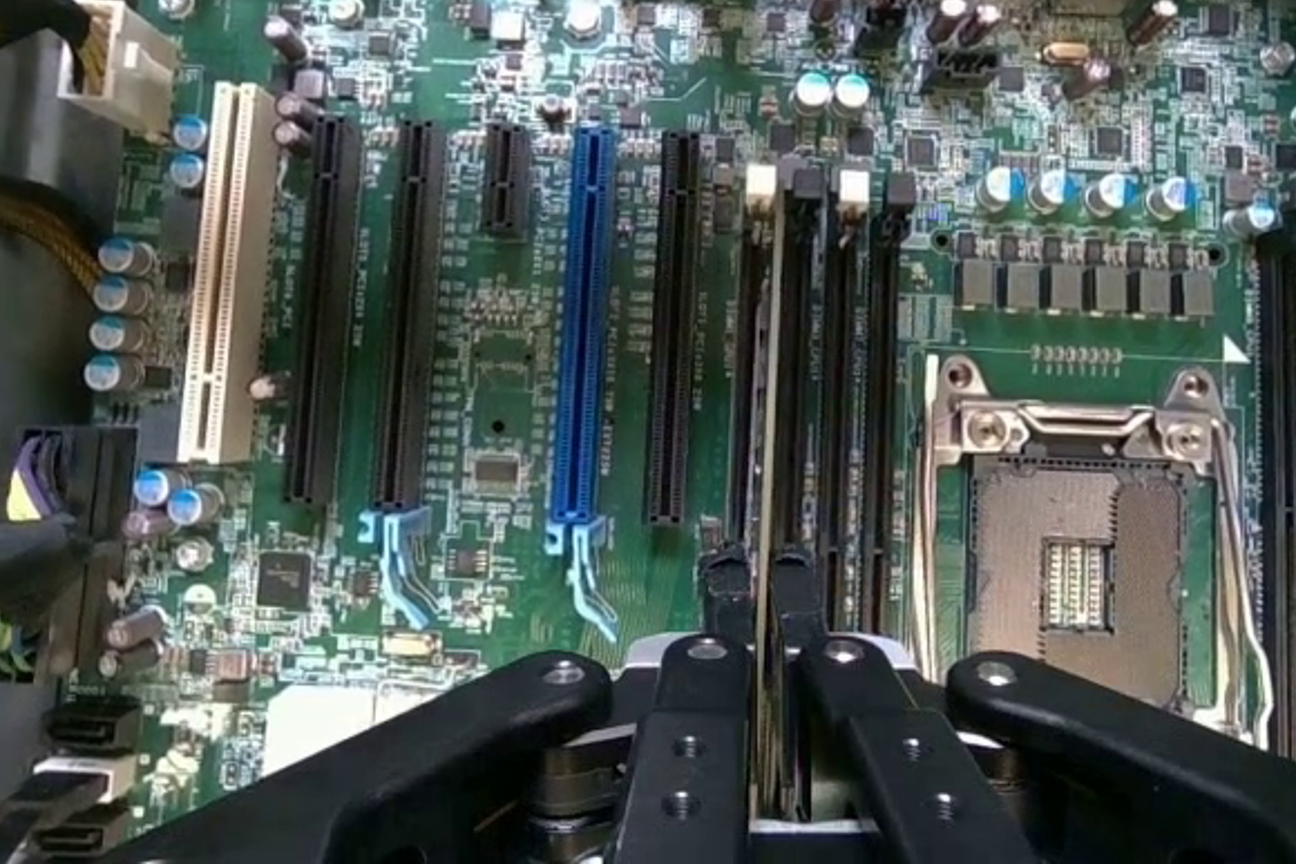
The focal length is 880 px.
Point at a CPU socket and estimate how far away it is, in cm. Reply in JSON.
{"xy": [1069, 563], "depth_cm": 20.1}
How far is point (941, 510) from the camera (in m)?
0.203
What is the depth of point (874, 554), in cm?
19.9
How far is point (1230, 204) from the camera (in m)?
0.209
